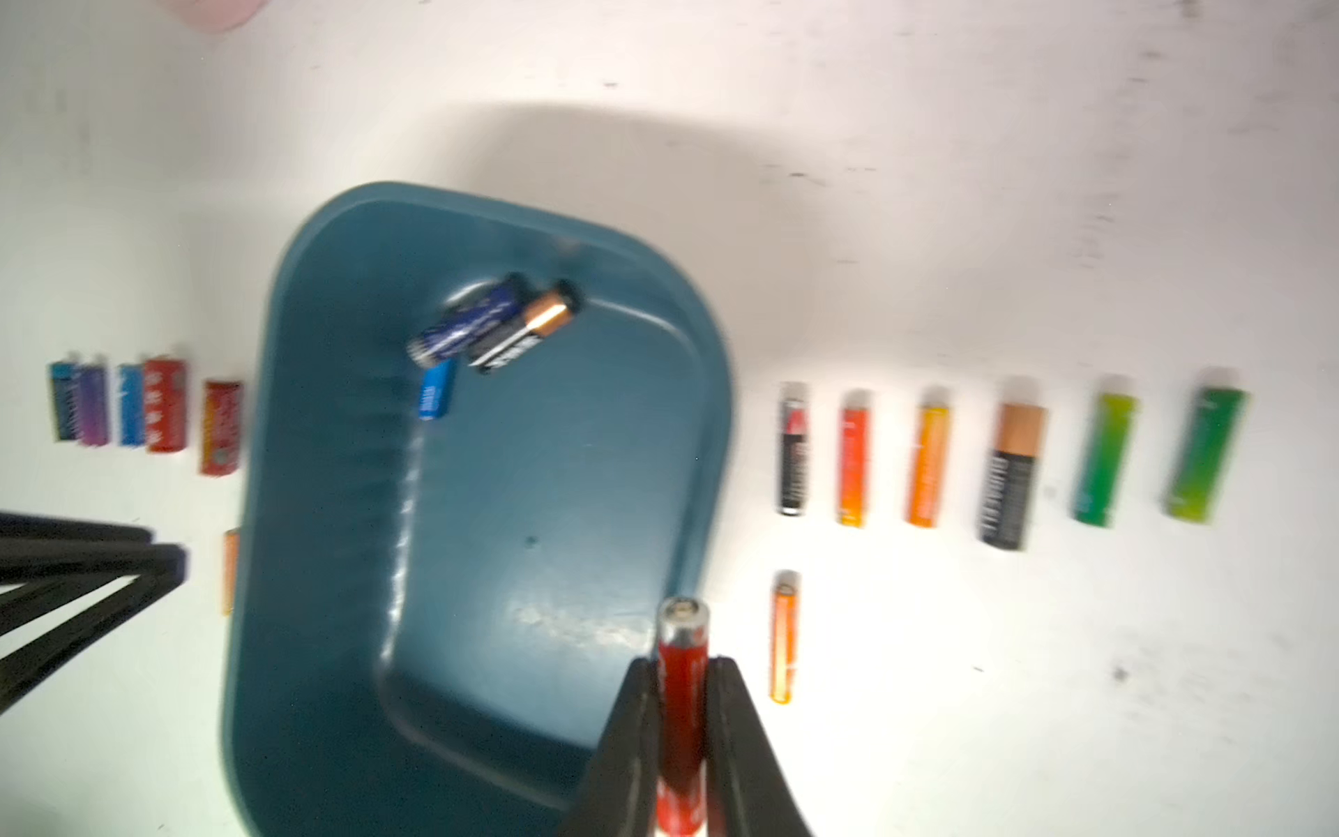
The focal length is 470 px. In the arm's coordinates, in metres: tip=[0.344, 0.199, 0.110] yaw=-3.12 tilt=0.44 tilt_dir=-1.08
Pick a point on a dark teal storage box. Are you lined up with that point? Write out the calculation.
Dark teal storage box: pixel (580, 472)
Going straight down, the gripper lands at: (671, 685)
Error right in the picture ≈ -0.063 m
Error up in the picture ≈ 0.020 m
Picture right, in the arm's axes = (cos(yaw), sin(yaw)) = (cos(-3.12), sin(-3.12)) = (-1.000, -0.022)
Picture up, in the arm's axes = (-sin(yaw), cos(yaw)) = (0.022, -1.000)
Move = error right · picture right + error up · picture up = -0.063 · (-1.000, -0.022) + 0.020 · (0.022, -1.000) = (0.063, -0.019) m
Goal = tip + move = (0.344, 0.199) + (0.063, -0.019) = (0.407, 0.180) m
Length of the move = √(0.063² + (-0.019)²) = 0.066 m
Lined up (within 0.02 m)? 0.066 ≥ 0.02, so no
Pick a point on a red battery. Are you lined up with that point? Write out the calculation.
Red battery: pixel (681, 636)
Going straight down, the gripper lands at: (671, 685)
Error right in the picture ≈ 0.004 m
Error up in the picture ≈ 0.016 m
Picture right, in the arm's axes = (cos(yaw), sin(yaw)) = (cos(-3.12), sin(-3.12)) = (-1.000, -0.022)
Picture up, in the arm's axes = (-sin(yaw), cos(yaw)) = (0.022, -1.000)
Move = error right · picture right + error up · picture up = 0.004 · (-1.000, -0.022) + 0.016 · (0.022, -1.000) = (-0.004, -0.016) m
Goal = tip + move = (0.344, 0.199) + (-0.004, -0.016) = (0.340, 0.183) m
Length of the move = √((-0.004)² + (-0.016)²) = 0.016 m
Lined up (within 0.02 m)? 0.016 < 0.02, so yes
